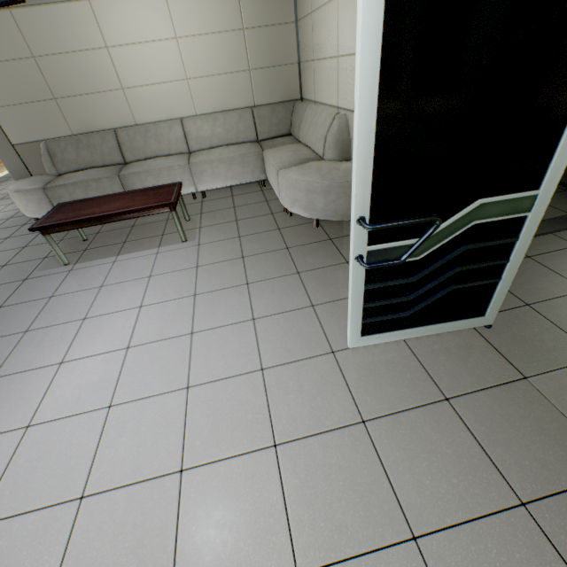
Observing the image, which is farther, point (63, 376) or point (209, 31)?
point (209, 31)

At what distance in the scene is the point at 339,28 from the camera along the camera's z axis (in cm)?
307

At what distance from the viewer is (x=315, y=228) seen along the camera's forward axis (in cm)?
345

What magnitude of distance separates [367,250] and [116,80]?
5.04 meters

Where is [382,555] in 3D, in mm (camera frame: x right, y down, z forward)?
(399, 1097, 1146)

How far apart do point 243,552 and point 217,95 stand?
5.57 meters

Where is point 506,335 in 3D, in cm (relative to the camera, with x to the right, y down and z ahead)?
(150, 35, 191)

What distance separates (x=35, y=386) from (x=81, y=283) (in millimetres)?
1352

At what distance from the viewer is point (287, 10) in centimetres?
425

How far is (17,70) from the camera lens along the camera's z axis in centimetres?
405

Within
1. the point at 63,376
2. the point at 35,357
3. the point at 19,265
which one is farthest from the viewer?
the point at 19,265

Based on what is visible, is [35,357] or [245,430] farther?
[35,357]

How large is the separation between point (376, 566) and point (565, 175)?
466 cm

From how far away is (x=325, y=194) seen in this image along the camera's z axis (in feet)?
10.0

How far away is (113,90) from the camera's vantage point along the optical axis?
14.4 ft

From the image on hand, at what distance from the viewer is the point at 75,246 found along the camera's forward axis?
3832mm

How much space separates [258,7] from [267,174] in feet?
7.85

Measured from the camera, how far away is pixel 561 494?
48.4 inches

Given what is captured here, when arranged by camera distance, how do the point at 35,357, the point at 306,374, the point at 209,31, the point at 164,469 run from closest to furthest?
the point at 164,469 < the point at 306,374 < the point at 35,357 < the point at 209,31

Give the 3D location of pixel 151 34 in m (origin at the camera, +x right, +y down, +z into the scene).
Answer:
(-1.92, -3.60, 4.11)

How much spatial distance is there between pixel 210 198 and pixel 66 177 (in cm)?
217

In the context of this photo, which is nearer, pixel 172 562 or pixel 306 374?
pixel 172 562

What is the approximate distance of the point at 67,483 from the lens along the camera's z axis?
1496mm
